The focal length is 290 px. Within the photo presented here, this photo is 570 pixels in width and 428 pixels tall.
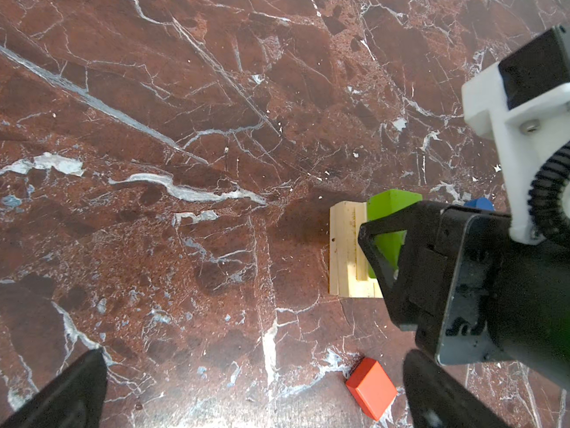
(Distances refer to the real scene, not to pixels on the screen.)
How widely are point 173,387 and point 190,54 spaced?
258 millimetres

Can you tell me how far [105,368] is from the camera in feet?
0.298

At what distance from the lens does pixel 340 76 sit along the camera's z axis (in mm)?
327

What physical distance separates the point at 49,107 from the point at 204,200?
0.133 m

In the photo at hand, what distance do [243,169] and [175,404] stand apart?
0.575 feet

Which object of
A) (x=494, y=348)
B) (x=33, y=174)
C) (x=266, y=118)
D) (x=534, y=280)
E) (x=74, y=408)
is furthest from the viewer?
(x=266, y=118)

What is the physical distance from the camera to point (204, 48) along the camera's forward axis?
10.40 inches

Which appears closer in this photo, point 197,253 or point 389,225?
point 389,225

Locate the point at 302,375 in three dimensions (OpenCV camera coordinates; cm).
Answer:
(1.3, 12.2, 24.6)

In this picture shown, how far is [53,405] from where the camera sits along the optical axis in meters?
0.068

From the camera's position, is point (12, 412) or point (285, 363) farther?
point (285, 363)

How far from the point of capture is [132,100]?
0.748ft

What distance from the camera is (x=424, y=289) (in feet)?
0.503

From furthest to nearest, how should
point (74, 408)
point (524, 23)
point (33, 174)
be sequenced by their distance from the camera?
1. point (524, 23)
2. point (33, 174)
3. point (74, 408)

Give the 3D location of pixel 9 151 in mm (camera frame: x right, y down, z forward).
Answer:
(-195, -41, 187)

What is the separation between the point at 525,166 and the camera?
0.146 meters

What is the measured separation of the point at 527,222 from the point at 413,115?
0.255m

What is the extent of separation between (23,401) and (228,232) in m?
0.164

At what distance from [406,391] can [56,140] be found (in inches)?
9.98

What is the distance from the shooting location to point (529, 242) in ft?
0.462

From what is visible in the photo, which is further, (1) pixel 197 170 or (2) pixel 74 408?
(1) pixel 197 170

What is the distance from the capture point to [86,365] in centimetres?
8.1

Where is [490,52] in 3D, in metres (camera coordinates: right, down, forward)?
(0.300, -0.224, 0.456)
